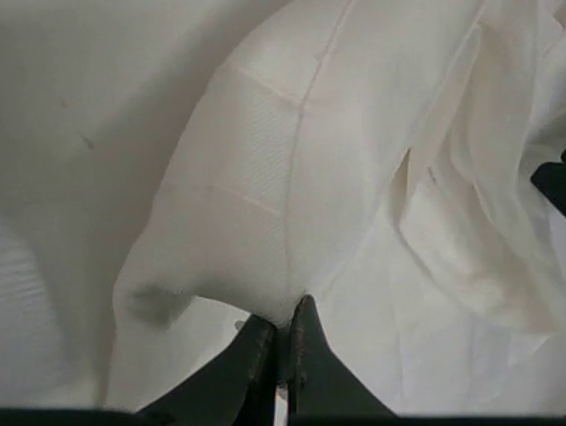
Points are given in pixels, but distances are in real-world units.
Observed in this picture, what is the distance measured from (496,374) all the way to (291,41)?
362mm

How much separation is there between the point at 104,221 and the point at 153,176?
2.0 cm

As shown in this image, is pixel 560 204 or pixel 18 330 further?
pixel 560 204

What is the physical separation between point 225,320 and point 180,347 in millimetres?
19

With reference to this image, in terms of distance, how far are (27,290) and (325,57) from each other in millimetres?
101

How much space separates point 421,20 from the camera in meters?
0.165

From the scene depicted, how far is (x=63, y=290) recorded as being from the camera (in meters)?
0.168

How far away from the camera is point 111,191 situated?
169 millimetres

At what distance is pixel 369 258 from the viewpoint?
0.862 ft

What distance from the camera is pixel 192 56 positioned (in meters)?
0.173

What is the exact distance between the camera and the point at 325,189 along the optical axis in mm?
148

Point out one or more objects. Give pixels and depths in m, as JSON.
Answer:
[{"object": "clothing", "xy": [340, 144], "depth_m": 0.150}]

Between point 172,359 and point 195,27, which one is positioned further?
point 172,359

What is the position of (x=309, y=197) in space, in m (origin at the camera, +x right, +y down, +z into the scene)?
(0.007, -0.004, 0.146)

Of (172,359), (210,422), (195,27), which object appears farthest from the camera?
(172,359)

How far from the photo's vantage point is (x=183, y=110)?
0.579 ft

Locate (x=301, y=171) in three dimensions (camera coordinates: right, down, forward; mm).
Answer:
(5, -10, 145)

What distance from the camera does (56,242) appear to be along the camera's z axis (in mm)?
162
